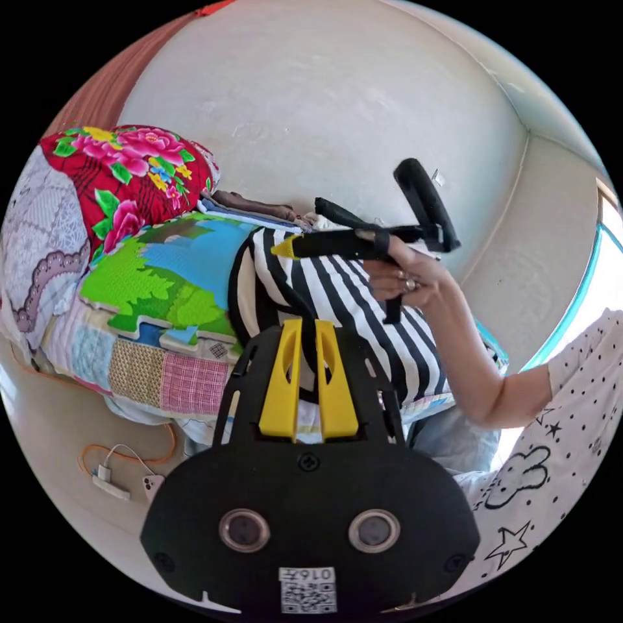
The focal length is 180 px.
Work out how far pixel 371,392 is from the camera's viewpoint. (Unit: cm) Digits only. 7.2
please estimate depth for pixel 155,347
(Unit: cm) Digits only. 20.0
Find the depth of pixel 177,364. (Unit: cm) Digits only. 20.9
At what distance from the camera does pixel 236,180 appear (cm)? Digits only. 96.3
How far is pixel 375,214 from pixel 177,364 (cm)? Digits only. 157.4
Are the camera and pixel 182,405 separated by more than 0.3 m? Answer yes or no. no
